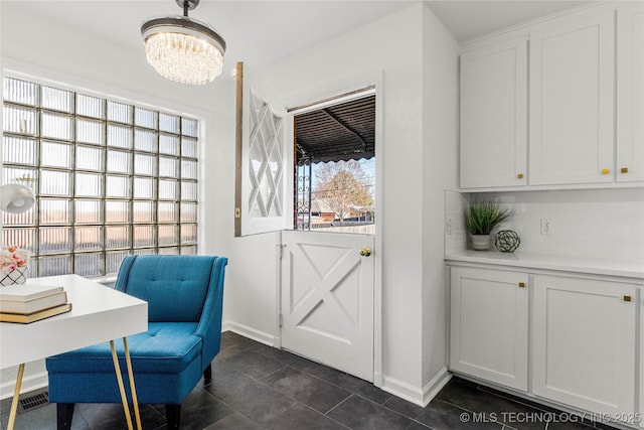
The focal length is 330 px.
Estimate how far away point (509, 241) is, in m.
2.622
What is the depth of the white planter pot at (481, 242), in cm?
266.8
